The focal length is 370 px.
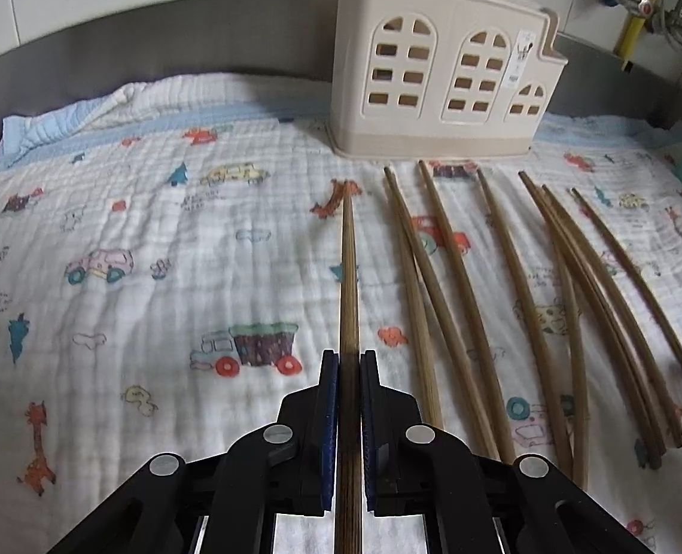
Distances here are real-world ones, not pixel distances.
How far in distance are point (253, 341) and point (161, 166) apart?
0.568 feet

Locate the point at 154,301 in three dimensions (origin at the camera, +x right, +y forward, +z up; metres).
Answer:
(-0.102, 0.183, -0.014)

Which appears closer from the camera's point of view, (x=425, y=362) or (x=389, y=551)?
(x=389, y=551)

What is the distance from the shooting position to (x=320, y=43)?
1.022 ft

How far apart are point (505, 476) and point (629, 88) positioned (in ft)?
1.976

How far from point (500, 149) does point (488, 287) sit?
0.157 meters

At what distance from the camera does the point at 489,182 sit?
0.270 metres

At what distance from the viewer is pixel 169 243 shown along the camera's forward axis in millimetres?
209

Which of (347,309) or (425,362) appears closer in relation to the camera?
(347,309)

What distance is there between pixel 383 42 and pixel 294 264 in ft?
0.506

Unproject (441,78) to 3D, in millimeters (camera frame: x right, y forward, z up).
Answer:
(71, 228, 141)

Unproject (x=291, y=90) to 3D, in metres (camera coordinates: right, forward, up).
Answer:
(-0.050, 0.324, 0.181)

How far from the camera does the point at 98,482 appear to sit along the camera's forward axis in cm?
12.1

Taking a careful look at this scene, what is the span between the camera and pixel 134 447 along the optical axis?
5.32 inches

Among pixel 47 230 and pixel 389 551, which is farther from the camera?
pixel 47 230

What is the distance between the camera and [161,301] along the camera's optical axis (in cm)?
18.4

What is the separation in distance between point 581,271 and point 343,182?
17.8 cm

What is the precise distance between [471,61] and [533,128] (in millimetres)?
110

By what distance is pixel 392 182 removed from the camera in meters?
0.248

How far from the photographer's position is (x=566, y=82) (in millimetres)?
367

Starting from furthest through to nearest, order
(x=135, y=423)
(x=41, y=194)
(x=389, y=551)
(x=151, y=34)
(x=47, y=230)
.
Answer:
(x=151, y=34) > (x=41, y=194) > (x=47, y=230) > (x=135, y=423) > (x=389, y=551)

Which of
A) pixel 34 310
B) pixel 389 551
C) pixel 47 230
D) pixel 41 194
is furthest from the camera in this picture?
pixel 41 194

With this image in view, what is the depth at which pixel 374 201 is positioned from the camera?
0.246 meters
